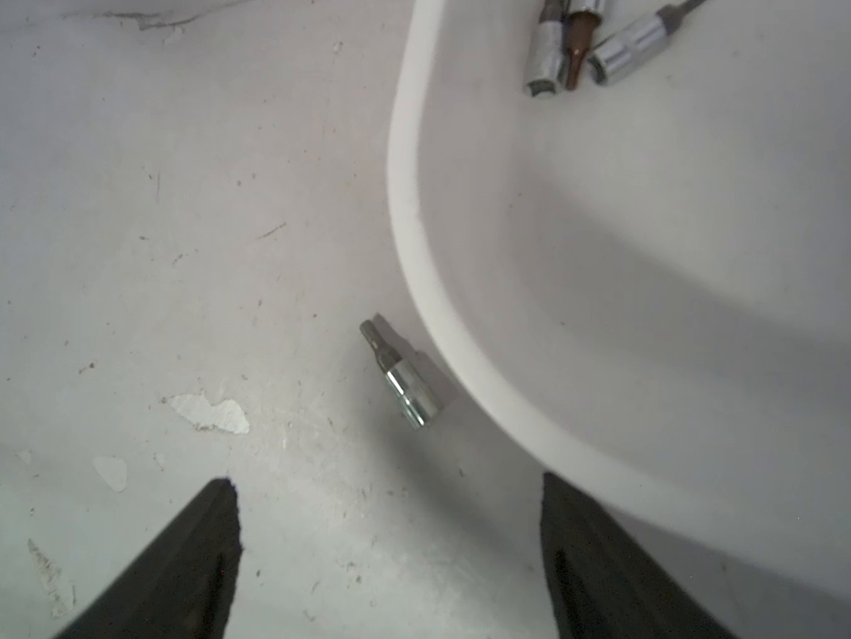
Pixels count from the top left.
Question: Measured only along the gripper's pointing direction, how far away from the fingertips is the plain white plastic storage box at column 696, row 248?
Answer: Roughly 39 millimetres ahead of the tips.

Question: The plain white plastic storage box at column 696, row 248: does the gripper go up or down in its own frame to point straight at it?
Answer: Go up.

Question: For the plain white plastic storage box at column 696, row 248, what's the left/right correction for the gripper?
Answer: Best guess: 82 millimetres right.

